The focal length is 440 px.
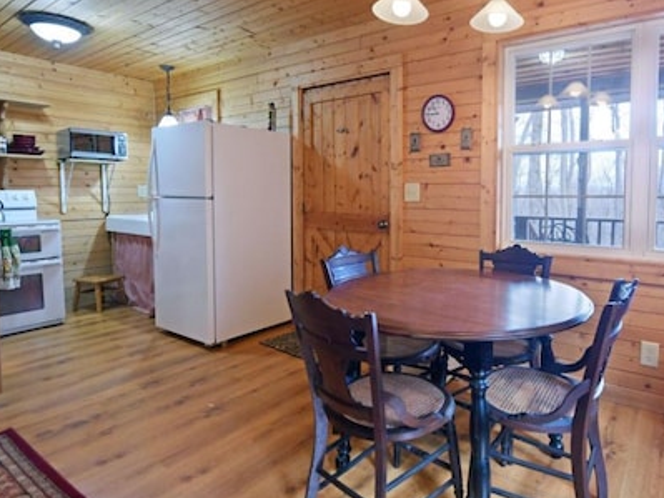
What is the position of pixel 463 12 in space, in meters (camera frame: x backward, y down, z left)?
(-2.72, -1.58, -0.88)

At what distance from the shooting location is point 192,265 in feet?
11.9

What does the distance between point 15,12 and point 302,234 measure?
2668mm

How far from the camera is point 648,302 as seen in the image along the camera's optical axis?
218 centimetres

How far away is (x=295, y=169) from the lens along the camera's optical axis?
402 centimetres

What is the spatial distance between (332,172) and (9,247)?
7.87ft

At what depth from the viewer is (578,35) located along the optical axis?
232cm

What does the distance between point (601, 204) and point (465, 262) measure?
938 mm

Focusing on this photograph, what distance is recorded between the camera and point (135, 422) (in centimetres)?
255

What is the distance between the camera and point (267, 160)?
149 inches

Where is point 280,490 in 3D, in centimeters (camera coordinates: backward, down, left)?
(-190, 97, 19)

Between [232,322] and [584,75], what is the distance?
305 cm

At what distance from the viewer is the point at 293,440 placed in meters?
2.25

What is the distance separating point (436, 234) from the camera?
3045 mm

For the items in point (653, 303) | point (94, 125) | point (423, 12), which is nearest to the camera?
point (423, 12)

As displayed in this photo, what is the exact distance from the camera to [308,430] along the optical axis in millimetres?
2335

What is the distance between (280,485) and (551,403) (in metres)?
1.15

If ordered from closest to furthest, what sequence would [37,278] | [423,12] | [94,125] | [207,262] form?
1. [423,12]
2. [207,262]
3. [37,278]
4. [94,125]

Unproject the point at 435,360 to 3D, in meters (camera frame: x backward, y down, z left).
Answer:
(-1.99, 0.51, -0.49)

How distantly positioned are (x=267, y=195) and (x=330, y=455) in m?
2.27

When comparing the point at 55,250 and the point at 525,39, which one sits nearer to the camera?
the point at 525,39

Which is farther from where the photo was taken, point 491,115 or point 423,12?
point 491,115

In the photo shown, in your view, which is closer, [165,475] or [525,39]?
[165,475]
